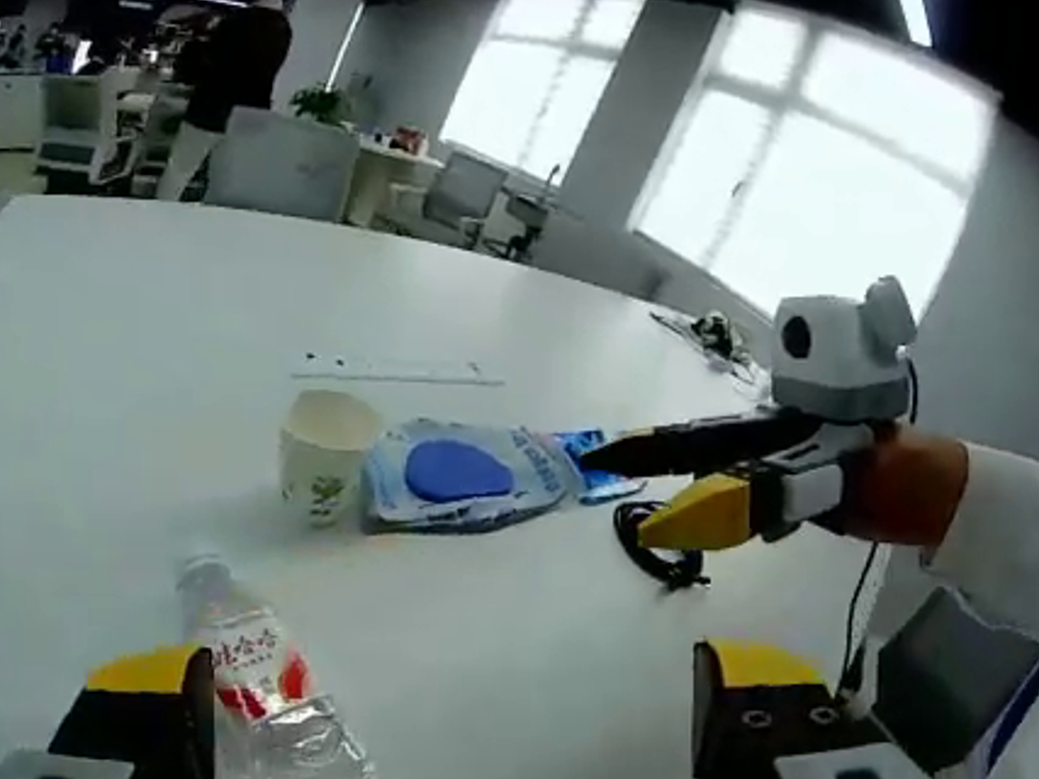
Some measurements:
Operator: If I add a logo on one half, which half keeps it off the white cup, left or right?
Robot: right
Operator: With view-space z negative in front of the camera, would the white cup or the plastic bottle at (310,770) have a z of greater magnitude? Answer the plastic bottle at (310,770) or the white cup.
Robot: the white cup
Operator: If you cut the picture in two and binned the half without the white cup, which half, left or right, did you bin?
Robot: right
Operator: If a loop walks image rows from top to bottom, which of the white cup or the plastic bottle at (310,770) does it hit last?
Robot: the plastic bottle
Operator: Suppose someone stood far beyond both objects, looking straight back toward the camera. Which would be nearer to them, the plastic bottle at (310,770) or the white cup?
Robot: the white cup
